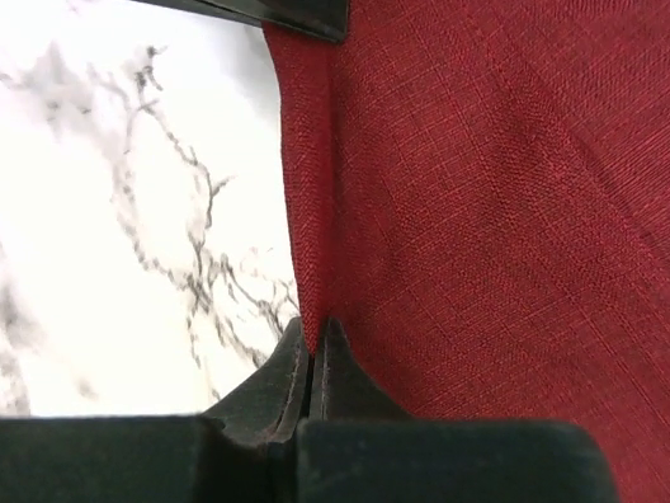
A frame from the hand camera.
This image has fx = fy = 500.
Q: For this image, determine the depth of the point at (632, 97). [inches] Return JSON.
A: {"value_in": 5.2}
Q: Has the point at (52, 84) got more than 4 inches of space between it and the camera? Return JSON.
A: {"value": true}
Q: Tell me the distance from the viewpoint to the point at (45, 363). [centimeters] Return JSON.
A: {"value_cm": 20.6}
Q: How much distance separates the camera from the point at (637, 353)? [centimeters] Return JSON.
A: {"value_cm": 13.8}
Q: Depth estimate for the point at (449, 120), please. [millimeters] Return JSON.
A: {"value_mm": 144}
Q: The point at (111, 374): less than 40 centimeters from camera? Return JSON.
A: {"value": true}
